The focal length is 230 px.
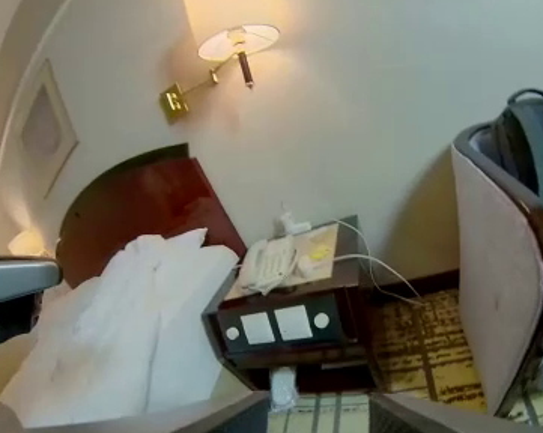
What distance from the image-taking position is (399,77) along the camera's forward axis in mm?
658

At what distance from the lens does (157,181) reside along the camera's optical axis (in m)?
1.074

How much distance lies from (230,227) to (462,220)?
3.010 feet

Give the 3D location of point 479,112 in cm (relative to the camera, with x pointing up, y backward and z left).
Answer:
(41.7, -59.0, -67.3)

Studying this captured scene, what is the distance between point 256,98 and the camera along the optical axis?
833 mm

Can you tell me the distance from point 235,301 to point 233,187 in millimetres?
504

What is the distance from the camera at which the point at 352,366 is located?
24.79 inches

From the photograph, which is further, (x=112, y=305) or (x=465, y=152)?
(x=112, y=305)

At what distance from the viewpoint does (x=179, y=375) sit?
1.793 ft

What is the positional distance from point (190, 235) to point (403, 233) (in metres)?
0.932

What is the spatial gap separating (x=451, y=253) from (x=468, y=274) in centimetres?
29.9

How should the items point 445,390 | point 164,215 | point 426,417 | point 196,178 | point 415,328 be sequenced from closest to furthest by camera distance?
point 426,417 → point 445,390 → point 415,328 → point 196,178 → point 164,215

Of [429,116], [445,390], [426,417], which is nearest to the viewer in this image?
[426,417]

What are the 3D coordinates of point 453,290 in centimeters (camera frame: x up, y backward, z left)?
(-31.1, -81.3, -85.4)

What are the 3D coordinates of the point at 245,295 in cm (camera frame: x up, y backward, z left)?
(-22.9, -65.1, 8.1)

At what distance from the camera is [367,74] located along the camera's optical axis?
0.691 meters

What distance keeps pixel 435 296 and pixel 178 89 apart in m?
1.428

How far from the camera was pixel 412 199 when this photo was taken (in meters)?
0.776

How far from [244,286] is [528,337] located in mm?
673

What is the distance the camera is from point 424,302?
0.842 meters

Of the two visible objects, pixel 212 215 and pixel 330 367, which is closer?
pixel 330 367

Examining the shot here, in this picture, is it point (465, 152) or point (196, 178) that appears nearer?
point (465, 152)

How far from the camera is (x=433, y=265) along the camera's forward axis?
83.0cm
